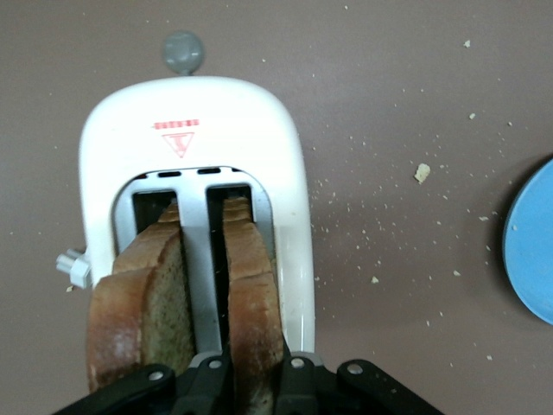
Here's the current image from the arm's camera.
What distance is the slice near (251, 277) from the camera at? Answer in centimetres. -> Approximately 13 centimetres.
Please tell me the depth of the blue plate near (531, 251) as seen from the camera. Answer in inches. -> The depth is 14 inches.
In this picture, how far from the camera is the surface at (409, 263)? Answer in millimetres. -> 360 millimetres.
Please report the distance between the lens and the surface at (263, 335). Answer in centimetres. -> Estimated at 12 centimetres.
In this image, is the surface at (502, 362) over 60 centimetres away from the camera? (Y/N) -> N.
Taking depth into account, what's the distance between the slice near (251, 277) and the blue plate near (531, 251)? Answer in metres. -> Estimated: 0.36 metres.
